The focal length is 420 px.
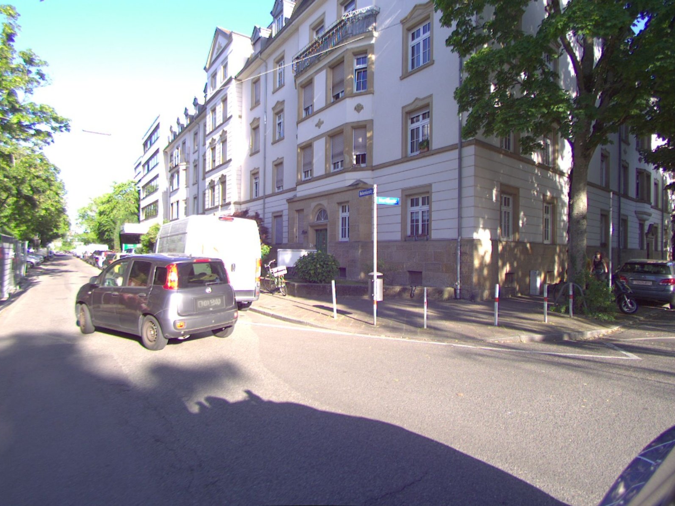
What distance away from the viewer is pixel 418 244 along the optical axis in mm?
15781

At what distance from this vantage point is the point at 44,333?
7.78 meters

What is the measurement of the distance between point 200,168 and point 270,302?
30350 millimetres

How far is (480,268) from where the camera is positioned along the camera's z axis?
45.8 feet

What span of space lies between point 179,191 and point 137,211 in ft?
106

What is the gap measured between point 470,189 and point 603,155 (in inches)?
531

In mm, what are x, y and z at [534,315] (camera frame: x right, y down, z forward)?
(4891, 1504, 10780)

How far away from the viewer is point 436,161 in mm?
15177

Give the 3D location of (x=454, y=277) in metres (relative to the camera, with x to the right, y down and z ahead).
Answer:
(3.95, 0.81, 14.47)

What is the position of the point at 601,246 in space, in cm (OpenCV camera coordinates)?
(1269, -30, 2103)

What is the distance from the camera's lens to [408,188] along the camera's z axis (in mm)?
16324

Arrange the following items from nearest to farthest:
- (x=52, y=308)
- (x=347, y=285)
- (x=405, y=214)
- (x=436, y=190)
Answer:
1. (x=52, y=308)
2. (x=347, y=285)
3. (x=436, y=190)
4. (x=405, y=214)

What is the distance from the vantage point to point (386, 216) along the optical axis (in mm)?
17333

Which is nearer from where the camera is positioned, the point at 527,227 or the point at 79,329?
the point at 79,329

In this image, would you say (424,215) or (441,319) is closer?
(441,319)

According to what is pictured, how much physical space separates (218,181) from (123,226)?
31376 mm

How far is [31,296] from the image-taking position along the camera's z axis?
1399cm

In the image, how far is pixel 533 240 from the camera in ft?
55.0

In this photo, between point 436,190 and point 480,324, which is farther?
point 436,190

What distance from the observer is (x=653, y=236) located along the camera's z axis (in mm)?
30456

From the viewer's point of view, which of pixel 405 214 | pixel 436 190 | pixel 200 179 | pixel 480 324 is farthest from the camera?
pixel 200 179

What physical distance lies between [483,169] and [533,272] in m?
5.00

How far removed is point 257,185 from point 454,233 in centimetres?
1758
